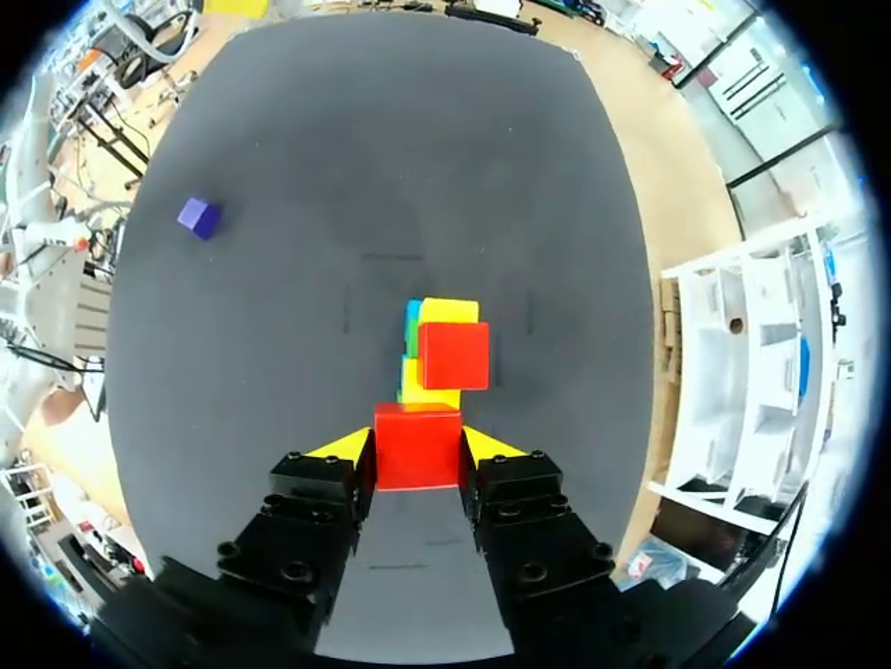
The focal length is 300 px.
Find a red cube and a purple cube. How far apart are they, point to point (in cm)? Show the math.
Red cube: pixel (453, 349), depth ≈ 12.8 cm
Purple cube: pixel (199, 216), depth ≈ 20.1 cm
Gap across the image ≈ 25.0 cm
Depth gap = 20.1 − 12.8 = 7.3 cm
Distance = √(gap across the image² + depth gap²) = √(25.0² + 7.3²) = 26.0 cm
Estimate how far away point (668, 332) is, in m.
1.08
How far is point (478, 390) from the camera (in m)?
0.25
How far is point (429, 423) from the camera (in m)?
0.11
